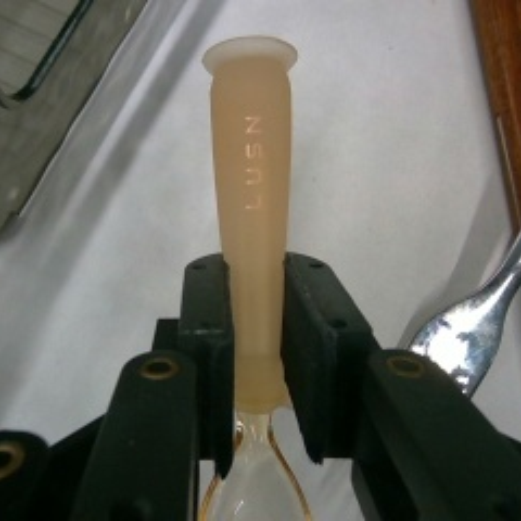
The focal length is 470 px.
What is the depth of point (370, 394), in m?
0.066
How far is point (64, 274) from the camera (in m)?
0.144
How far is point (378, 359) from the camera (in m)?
0.069
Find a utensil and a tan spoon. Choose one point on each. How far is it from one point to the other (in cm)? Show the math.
Utensil: pixel (456, 339), depth ~ 13.9 cm
Tan spoon: pixel (248, 61), depth ~ 8.6 cm
Offset in the image plane ~ 8.9 cm
Depth offset = 13.9 - 8.6 = 5.3 cm
Distance = sqrt(offset in the image plane**2 + depth offset**2) = sqrt(8.9**2 + 5.3**2) = 10.4 cm
